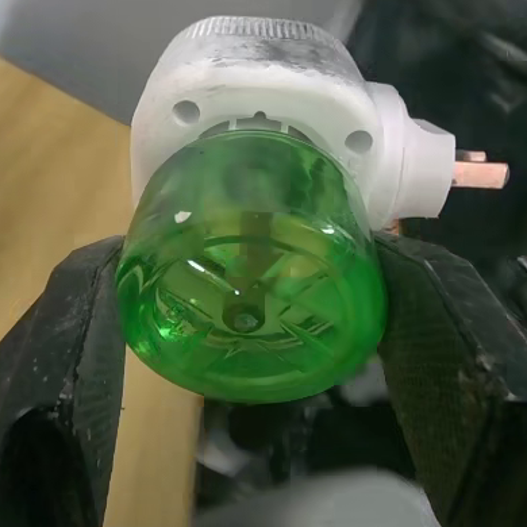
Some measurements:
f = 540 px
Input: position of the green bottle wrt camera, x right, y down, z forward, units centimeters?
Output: 0.8, 1.2, 8.3
